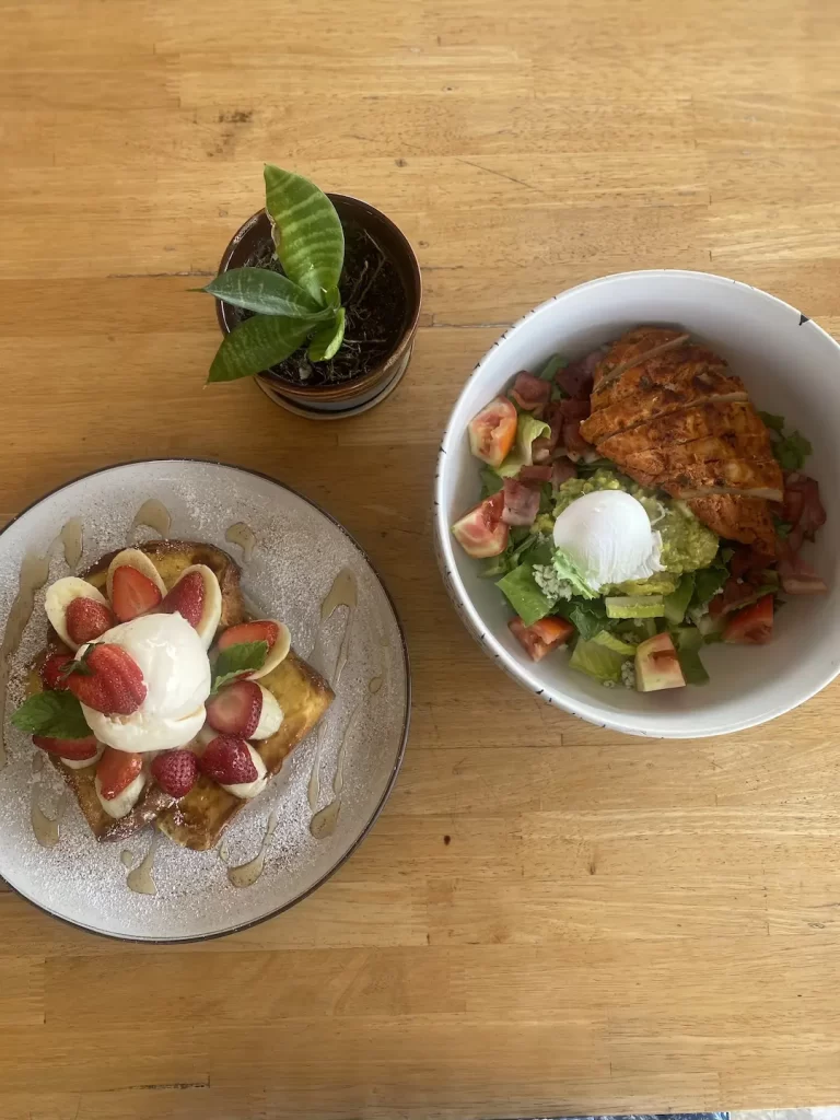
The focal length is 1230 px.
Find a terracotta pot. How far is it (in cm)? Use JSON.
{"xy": [366, 381], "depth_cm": 65.2}
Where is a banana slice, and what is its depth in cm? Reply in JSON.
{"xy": [207, 603], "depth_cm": 67.9}
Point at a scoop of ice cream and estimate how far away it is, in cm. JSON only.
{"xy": [164, 686], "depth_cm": 64.7}
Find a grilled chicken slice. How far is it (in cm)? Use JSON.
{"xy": [686, 430], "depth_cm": 66.6}
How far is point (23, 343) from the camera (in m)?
0.745
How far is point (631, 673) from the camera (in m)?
0.681
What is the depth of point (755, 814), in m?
0.733
